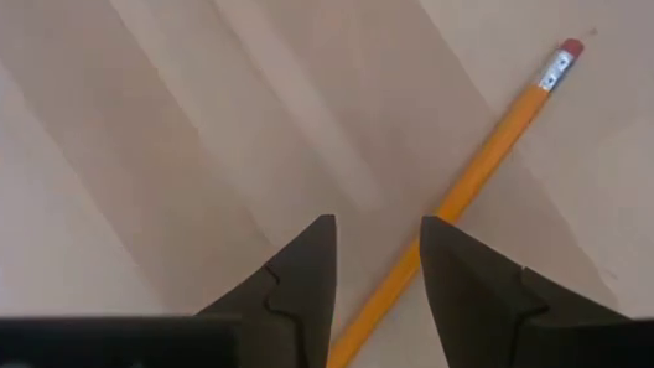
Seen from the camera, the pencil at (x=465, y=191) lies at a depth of 0.136 m.
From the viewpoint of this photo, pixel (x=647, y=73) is 0.130 m away.
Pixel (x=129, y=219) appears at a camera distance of 0.153 m.
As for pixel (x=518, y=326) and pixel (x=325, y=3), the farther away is pixel (x=325, y=3).
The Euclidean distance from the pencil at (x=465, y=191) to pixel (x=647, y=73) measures 0.073 m.
